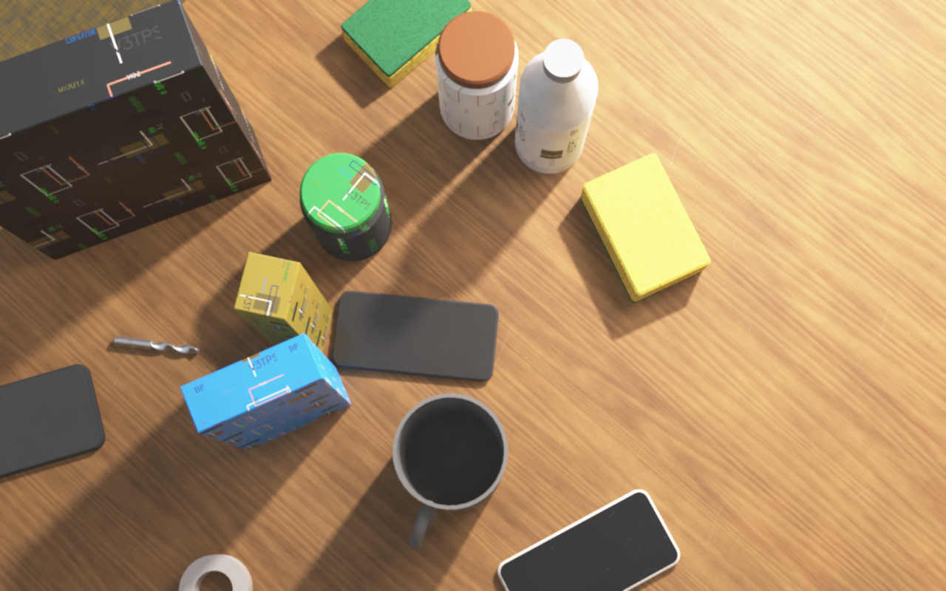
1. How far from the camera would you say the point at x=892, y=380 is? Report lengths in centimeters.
103.9 cm.
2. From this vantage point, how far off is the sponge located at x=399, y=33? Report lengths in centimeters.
106.8 cm.
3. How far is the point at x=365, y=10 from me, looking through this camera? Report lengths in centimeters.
107.3 cm.
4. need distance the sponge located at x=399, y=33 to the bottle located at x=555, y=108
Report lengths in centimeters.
20.9 cm.
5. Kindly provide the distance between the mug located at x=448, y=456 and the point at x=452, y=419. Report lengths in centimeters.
3.2 cm.
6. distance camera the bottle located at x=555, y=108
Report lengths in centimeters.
93.0 cm.
